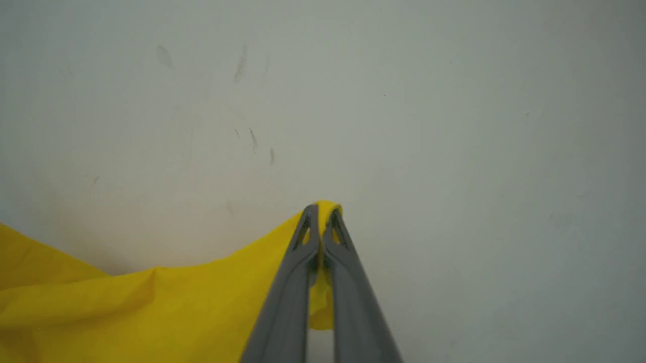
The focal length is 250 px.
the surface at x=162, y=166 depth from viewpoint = 22.3 cm
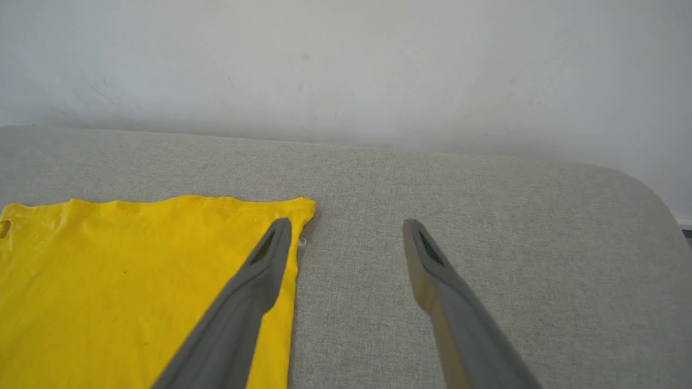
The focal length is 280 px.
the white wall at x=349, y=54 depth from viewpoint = 33.6 cm
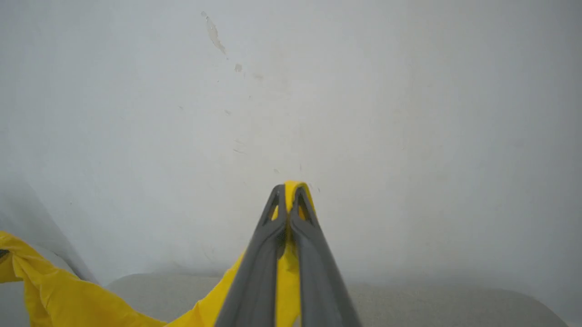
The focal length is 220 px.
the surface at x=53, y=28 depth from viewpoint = 53.5 cm
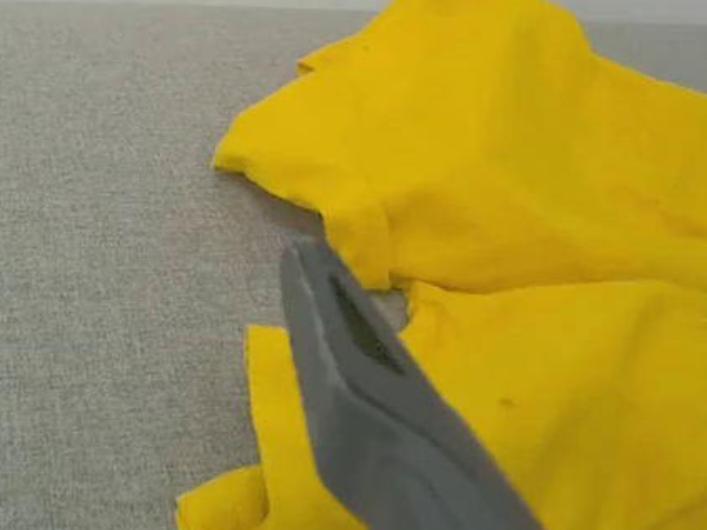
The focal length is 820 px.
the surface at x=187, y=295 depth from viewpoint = 24.2 cm
